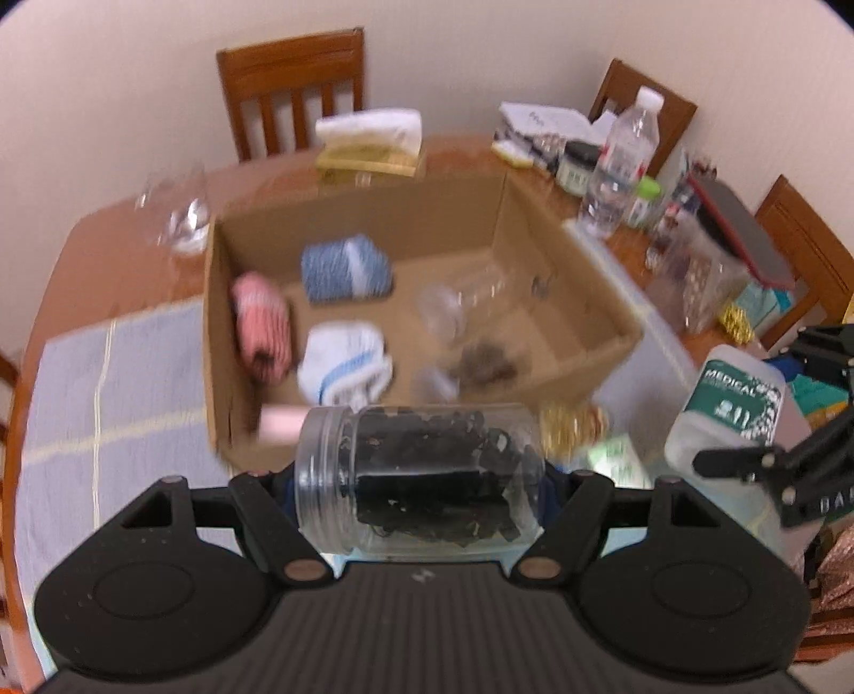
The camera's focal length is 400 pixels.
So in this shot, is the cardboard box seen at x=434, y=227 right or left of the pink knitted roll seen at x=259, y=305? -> right
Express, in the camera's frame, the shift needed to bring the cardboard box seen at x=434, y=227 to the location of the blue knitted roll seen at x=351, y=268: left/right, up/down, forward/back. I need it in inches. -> 3.0 left, 2.1 down and 1.6 back
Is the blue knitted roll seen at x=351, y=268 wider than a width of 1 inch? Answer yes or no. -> yes
